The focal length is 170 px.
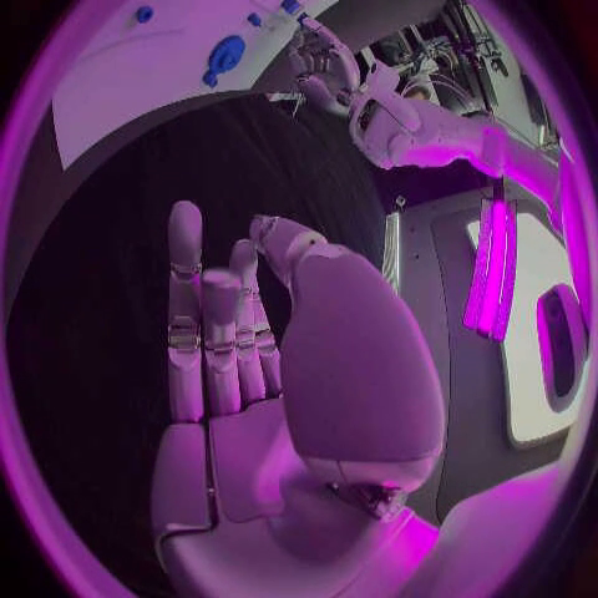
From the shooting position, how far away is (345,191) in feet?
5.133

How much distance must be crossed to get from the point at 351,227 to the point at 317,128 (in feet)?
2.864

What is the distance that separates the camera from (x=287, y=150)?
1019 mm

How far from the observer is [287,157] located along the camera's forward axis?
1014 mm

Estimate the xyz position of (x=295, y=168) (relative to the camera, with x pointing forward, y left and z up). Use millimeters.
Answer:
(1069, -13, 741)

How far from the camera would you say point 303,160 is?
1133 mm

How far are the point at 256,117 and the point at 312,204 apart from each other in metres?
0.636

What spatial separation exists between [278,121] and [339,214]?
0.823m

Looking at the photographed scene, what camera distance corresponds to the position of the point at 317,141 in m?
1.292

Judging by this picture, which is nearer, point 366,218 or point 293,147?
point 293,147

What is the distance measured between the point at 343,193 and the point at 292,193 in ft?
2.469

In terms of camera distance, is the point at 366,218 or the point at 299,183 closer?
the point at 299,183

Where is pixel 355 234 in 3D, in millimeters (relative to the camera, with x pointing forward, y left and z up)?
(1633, -638, 528)

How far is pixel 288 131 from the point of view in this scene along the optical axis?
104.3cm

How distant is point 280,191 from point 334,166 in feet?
2.824

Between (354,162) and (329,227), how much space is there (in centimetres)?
115.9

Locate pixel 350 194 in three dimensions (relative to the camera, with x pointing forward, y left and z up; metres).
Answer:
(1.627, -0.609, 0.893)

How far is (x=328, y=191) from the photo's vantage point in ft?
4.401

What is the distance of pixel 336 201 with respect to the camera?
1430 mm

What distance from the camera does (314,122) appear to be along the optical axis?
130.6 centimetres
